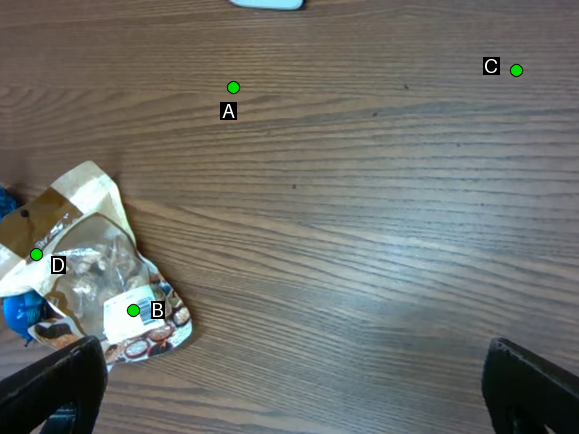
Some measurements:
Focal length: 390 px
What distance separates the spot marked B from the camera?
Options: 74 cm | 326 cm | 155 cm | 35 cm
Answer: 35 cm
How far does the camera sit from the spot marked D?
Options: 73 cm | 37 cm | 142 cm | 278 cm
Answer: 37 cm
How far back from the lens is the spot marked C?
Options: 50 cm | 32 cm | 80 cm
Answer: 32 cm
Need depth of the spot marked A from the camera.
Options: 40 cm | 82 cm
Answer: 40 cm
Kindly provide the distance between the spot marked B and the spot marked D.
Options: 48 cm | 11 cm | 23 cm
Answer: 11 cm
